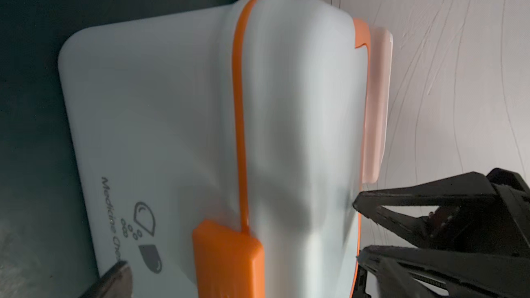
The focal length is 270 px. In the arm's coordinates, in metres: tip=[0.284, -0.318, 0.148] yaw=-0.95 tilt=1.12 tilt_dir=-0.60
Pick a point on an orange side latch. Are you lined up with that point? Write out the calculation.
Orange side latch: pixel (231, 281)
Where the gripper would land if lowered straight down: (44, 200)
Offset right in the image ≈ 0.016 m
Offset up in the image ≈ -0.017 m
Image right, in the arm's axes = (cos(yaw), sin(yaw)) = (cos(-0.95), sin(-0.95)) = (0.582, -0.813)
Image up, in the arm's axes = (-sin(yaw), cos(yaw)) = (0.813, 0.582)
Move = offset right * image right + offset up * image up = 0.016 * (0.582, -0.813) + (-0.017) * (0.813, 0.582) = (-0.005, -0.023) m
New position = tip + move = (0.284, -0.318) + (-0.005, -0.023) = (0.279, -0.341) m
Distance to move = sqrt((-0.005)^2 + (-0.023)^2) = 0.024 m
Lined up (within 0.02 m)? 0.024 >= 0.02, so no
